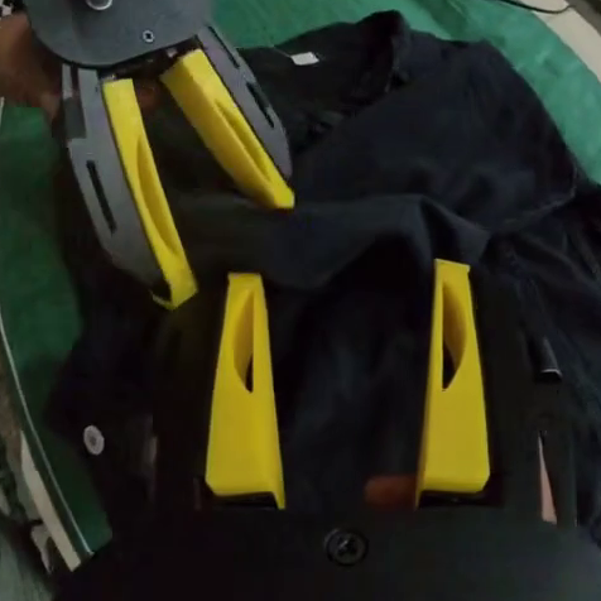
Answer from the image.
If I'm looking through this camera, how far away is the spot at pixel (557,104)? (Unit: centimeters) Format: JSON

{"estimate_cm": 27}

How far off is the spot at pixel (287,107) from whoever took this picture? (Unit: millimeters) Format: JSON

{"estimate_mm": 235}

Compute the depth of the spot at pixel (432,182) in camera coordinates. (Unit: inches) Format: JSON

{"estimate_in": 9}

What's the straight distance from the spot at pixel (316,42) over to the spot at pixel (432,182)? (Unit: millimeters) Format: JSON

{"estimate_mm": 167}

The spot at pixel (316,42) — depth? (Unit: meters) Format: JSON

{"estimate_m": 0.26}

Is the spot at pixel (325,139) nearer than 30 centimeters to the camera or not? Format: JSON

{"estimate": true}

